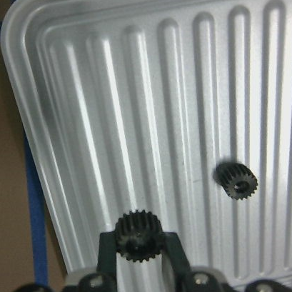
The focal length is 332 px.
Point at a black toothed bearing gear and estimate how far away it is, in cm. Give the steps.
Pixel: (138, 232)
Opposite edges: (135, 211), (143, 261)
Size in pixels = sqrt((143 - 135)**2 + (261 - 211)**2) = 51 px
Real size ~ 2.3 cm
Distance from the camera = focal length * real size / size in pixels = 332 * 2.3 / 51 = 15.0 cm
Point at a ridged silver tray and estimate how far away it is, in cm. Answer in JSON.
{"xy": [99, 105], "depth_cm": 19.8}
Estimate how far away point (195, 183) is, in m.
0.224
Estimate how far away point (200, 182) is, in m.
0.224
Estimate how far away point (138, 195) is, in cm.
22.4
